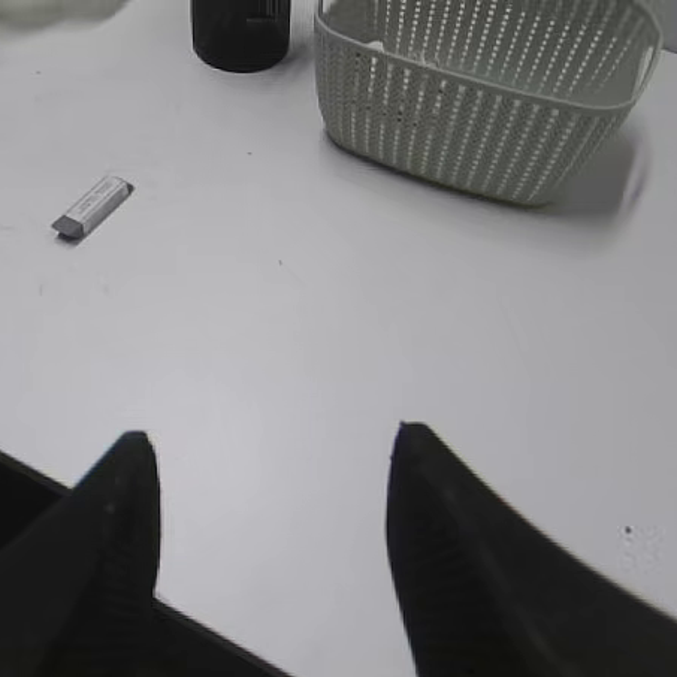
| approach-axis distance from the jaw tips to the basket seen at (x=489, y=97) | 13.3 inches. |
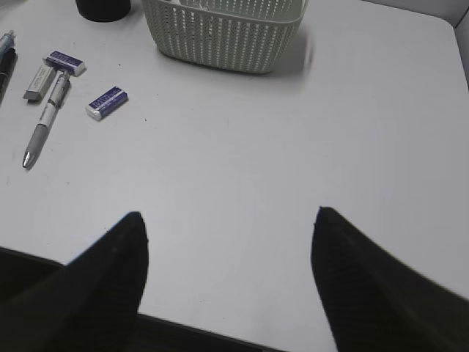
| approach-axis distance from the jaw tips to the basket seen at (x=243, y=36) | 14.3 inches. |
